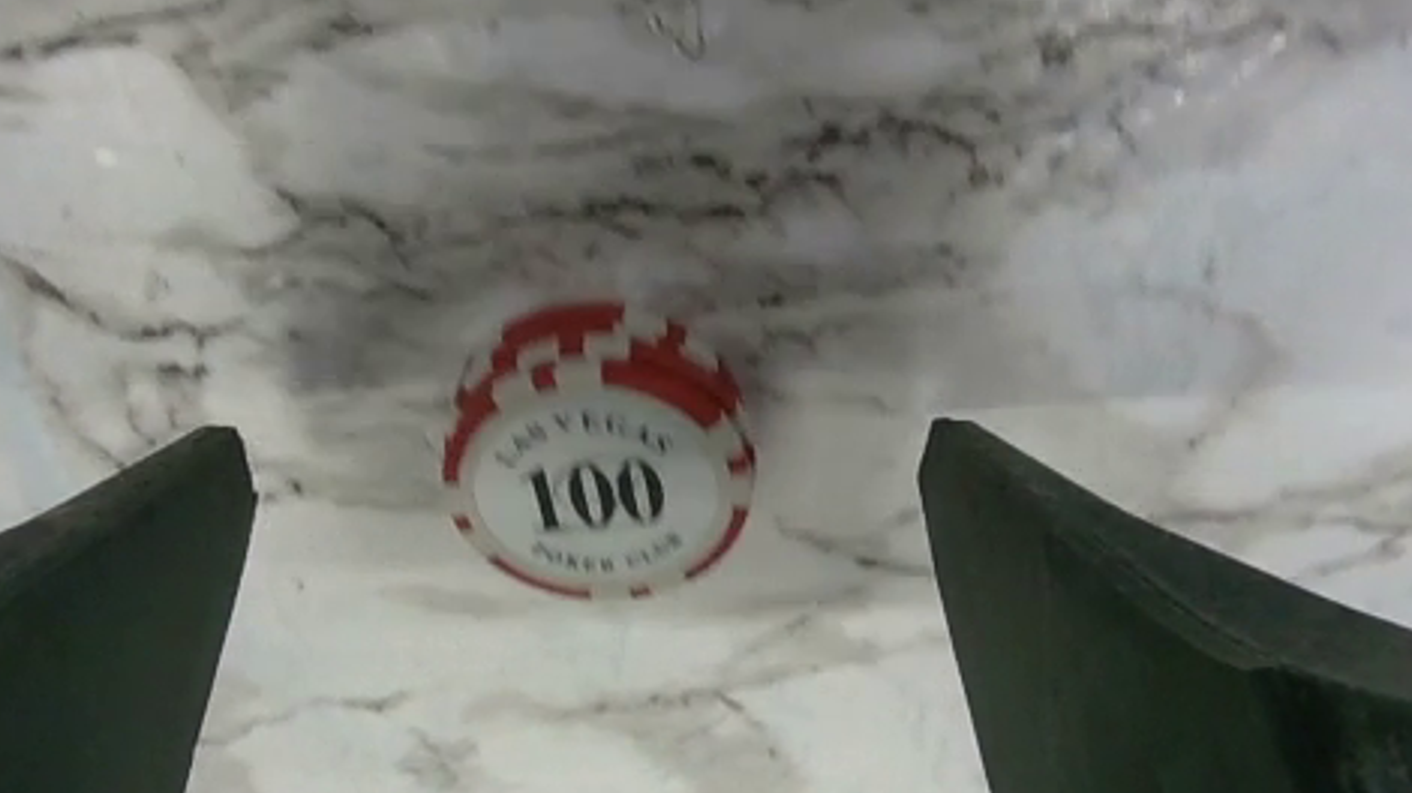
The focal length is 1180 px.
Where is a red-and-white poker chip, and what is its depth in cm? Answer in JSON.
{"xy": [602, 446], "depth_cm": 15.0}
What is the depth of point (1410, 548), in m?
0.170
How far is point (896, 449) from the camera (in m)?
0.164
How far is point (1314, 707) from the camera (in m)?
0.064
